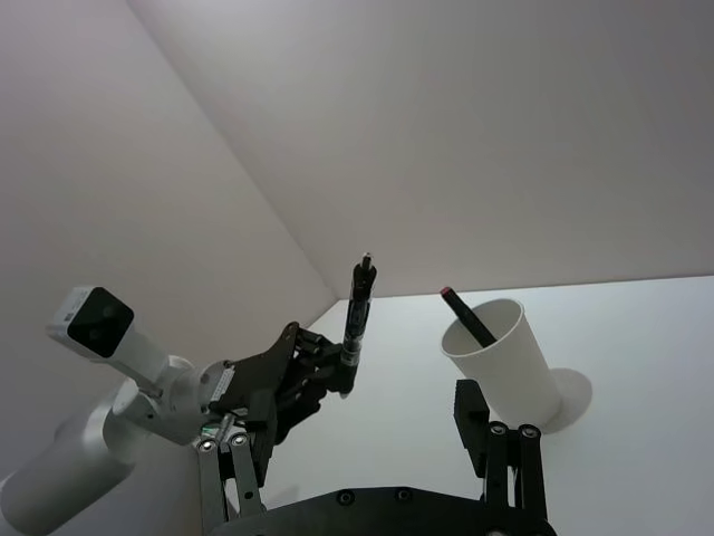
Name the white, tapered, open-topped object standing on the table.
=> It is a cup.
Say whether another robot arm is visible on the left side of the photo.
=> Yes, another robot arm is visible on the left.
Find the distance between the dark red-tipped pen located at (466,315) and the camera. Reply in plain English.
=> Estimated at 45 cm.
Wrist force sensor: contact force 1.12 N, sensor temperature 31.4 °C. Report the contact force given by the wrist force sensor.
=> The contact force is 1.12 N.
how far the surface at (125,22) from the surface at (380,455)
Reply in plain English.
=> About 87 cm.
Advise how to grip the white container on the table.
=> Grip its sides gently, keeping it upright.
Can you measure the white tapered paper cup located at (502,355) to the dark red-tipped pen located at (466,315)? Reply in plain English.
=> Roughly 6 cm in a straight line.
